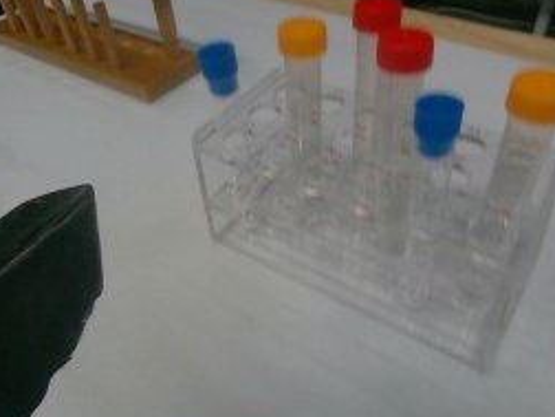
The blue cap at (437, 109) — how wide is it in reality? About 1.4 centimeters
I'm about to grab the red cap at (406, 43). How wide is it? About 1.9 centimeters
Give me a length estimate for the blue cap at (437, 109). About 2.2 centimeters
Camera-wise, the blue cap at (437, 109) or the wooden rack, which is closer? The blue cap
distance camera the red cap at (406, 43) About 17.3 centimeters
